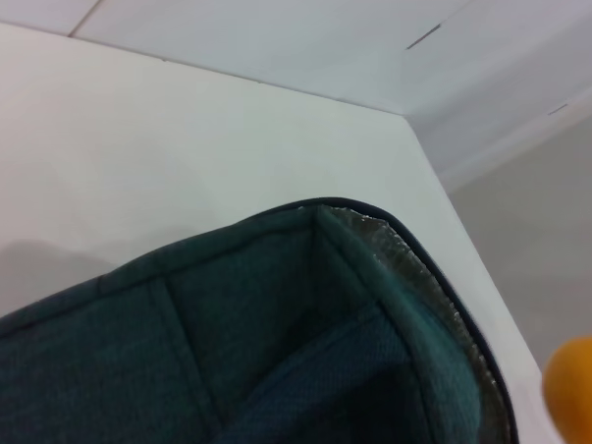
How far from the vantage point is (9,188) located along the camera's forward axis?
334mm

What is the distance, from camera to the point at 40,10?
38.5cm

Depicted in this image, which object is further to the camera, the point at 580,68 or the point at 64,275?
the point at 580,68

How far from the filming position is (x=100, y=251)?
36.3 centimetres

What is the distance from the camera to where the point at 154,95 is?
470 millimetres

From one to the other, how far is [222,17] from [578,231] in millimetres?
1269

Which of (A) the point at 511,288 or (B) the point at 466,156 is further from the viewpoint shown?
(A) the point at 511,288

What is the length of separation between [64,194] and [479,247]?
1.39m

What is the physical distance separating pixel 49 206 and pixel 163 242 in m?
0.08

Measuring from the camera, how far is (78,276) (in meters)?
0.34

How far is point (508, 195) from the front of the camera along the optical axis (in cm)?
154.7

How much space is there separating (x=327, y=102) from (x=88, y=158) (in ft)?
1.25

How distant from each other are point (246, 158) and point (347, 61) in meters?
0.18

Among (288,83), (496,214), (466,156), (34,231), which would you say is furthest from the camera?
(496,214)

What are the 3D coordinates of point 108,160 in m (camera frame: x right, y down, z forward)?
(-0.126, -0.041, 0.402)

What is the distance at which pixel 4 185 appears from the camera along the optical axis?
33.3 centimetres

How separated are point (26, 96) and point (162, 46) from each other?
138mm

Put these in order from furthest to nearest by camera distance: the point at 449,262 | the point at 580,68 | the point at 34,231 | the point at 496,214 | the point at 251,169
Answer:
the point at 496,214, the point at 580,68, the point at 449,262, the point at 251,169, the point at 34,231

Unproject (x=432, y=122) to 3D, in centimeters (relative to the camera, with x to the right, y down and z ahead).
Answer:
(22.1, -16.2, 97.8)

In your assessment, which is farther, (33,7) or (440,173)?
(440,173)

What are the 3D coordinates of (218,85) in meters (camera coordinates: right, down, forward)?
(-0.071, -0.124, 0.547)

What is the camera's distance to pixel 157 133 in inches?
17.82

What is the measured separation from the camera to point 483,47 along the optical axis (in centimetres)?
75.8
